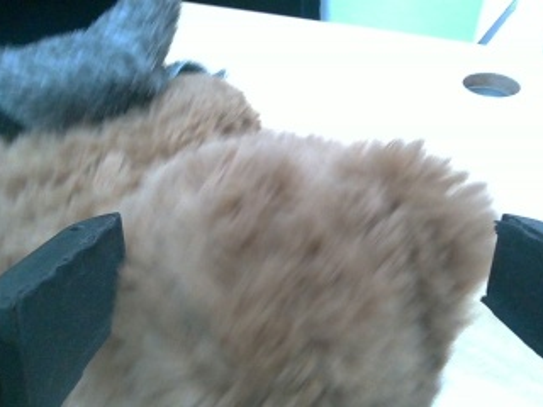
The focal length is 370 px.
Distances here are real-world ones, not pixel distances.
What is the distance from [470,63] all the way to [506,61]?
1.41 inches

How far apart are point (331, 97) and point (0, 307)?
1.111 feet

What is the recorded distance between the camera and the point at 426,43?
0.42 metres

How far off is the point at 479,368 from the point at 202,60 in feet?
1.36

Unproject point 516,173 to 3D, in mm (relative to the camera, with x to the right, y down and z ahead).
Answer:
(175, -21, 260)

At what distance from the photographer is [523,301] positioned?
81 mm

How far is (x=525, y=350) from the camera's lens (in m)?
0.18

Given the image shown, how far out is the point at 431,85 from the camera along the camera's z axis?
356 mm

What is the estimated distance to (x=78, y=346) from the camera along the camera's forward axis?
2.87 inches

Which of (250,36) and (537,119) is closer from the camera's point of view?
(537,119)

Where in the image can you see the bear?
[195,153]

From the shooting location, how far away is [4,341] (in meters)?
0.06

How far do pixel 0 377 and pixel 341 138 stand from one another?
285 mm

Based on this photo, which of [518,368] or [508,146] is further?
[508,146]

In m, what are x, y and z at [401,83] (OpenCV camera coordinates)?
(0.129, -0.119, 0.363)

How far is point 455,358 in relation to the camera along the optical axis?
0.18m

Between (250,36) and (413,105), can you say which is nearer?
(413,105)

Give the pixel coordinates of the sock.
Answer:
(77, 68)

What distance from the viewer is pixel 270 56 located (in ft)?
1.43
